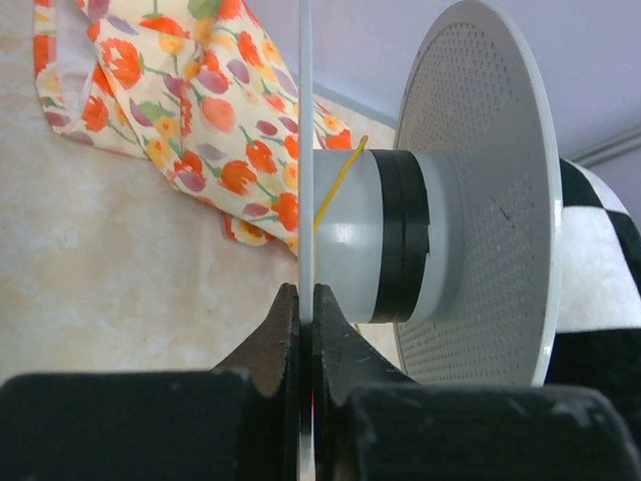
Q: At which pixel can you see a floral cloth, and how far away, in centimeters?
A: (177, 91), 40.3 centimeters
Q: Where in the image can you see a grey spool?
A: (477, 201)
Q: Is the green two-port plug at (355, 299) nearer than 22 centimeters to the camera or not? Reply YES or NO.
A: The camera can't see the green two-port plug from here.
